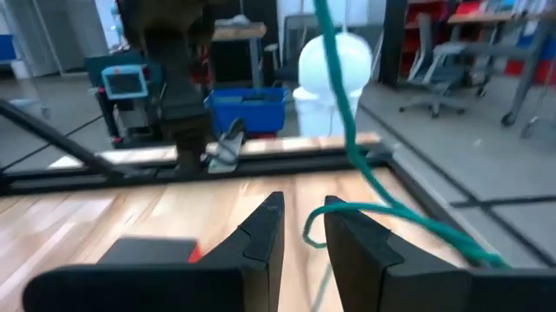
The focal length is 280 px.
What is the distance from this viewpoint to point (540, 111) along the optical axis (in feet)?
8.280

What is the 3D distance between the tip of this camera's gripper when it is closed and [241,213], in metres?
0.329

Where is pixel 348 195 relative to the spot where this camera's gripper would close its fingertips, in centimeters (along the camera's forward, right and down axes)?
(34.1, 10.0, 4.3)

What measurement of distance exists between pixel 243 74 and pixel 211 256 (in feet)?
11.337

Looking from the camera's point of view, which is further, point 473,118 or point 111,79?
point 473,118

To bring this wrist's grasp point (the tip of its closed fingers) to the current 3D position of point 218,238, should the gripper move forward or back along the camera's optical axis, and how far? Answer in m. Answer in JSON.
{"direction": "forward", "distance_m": 0.268}

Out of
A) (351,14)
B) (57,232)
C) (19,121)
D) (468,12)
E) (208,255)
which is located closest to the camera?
(208,255)

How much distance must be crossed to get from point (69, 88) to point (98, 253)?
608.2 cm

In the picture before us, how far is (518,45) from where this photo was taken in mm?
2682

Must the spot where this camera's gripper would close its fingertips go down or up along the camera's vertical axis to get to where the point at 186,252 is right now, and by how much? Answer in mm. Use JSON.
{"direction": "down", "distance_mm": 78}

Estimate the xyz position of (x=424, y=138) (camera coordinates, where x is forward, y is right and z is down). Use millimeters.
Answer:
(2523, 1307, -172)

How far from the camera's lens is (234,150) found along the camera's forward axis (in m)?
0.568

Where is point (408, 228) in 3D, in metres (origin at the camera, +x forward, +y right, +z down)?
(0.373, 0.172, 0.095)

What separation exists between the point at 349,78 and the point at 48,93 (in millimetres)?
5483

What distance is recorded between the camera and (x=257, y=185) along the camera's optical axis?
0.498m

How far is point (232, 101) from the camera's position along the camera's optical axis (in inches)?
76.04

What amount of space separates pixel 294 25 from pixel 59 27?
174.74 inches

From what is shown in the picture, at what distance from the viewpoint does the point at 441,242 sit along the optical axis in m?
0.346

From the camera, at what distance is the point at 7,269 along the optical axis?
0.348 meters

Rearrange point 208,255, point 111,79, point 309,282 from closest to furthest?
point 208,255, point 309,282, point 111,79

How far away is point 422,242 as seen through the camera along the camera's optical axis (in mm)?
348

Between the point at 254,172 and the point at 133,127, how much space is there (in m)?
2.260

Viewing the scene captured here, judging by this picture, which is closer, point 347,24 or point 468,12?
point 468,12

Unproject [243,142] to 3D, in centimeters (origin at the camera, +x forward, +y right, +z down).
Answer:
(65.3, -8.3, -3.4)

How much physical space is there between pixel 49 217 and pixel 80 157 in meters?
0.108

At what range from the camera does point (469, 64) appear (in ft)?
11.124
